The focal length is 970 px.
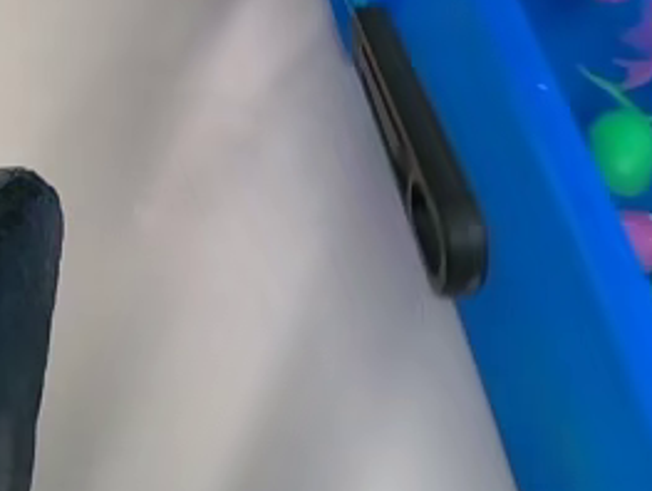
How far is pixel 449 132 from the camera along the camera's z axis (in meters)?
0.203

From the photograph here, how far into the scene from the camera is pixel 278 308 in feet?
0.731

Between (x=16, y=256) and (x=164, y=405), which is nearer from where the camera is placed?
(x=16, y=256)

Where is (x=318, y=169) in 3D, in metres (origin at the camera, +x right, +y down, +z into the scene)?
(-0.002, -0.019, 0.240)

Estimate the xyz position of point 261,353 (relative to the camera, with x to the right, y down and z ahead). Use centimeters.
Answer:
(-1.4, 2.3, 21.8)

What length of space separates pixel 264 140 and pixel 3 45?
0.071 m

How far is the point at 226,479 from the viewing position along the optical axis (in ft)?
0.673

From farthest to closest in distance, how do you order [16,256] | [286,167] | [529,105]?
[286,167] > [529,105] > [16,256]

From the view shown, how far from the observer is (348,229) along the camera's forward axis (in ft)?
0.767

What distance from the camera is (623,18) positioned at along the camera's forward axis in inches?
10.30

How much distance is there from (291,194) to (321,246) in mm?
15

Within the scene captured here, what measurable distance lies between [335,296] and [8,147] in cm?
8.5

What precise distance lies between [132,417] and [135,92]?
0.081 meters

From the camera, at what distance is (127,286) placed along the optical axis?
0.219 metres

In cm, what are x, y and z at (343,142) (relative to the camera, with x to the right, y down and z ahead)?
(0.4, -2.6, 24.3)

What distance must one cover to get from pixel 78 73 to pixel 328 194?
2.76 inches

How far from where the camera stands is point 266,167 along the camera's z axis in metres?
0.238

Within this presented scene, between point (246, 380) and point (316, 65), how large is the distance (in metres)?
0.086

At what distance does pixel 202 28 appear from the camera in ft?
0.830

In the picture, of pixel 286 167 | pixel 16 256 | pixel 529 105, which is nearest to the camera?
pixel 16 256

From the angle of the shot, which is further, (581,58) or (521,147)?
(581,58)

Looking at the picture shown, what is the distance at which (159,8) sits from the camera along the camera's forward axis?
25.4 centimetres
